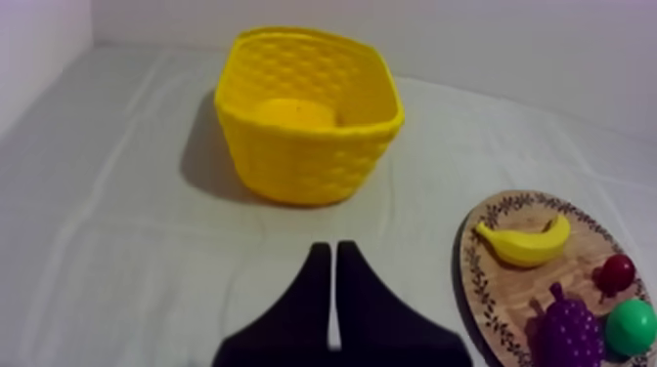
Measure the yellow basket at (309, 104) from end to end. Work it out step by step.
Physical span ≈ 18.0 cm
Endpoints: (217, 88), (387, 145)
Apparent span = √((387 − 217)² + (145 − 88)²) = 179 px
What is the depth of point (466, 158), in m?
0.552
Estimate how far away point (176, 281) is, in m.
0.321
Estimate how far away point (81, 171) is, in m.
0.394
